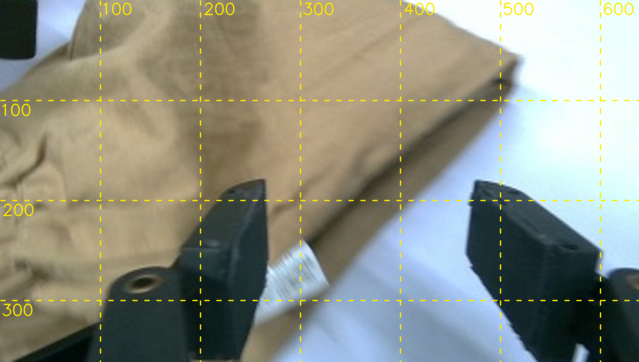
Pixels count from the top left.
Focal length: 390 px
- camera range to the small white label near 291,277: 5 inches.
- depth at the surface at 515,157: 6 inches.
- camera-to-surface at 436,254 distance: 5 inches.
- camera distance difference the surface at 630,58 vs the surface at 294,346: 1 inch.
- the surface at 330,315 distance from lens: 5 inches.
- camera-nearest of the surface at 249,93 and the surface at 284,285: The surface at 284,285.
